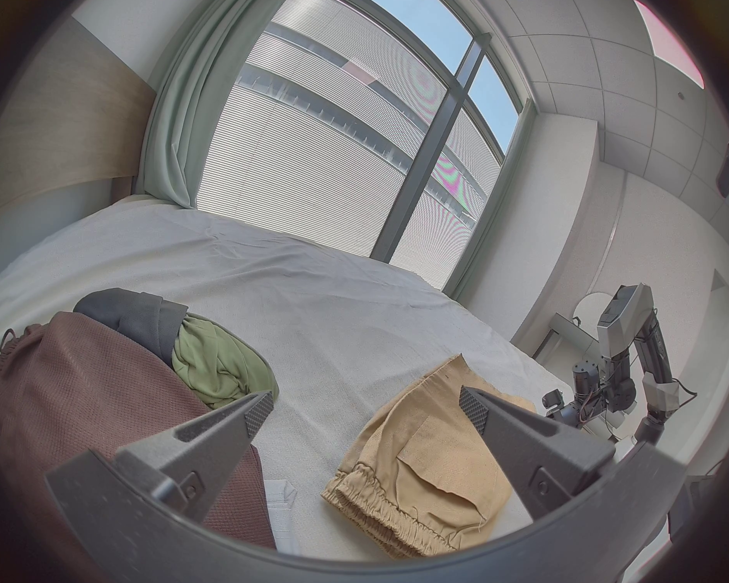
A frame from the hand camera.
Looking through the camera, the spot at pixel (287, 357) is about 27.7 cm away.
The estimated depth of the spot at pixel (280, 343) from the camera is 29.5 cm.
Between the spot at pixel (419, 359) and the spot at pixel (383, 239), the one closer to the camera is the spot at pixel (419, 359).
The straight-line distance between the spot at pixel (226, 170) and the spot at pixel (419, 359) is 115.7 cm.
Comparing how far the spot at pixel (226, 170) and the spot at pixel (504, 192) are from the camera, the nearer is the spot at pixel (226, 170).
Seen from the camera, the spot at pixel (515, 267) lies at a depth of 168.0 cm.
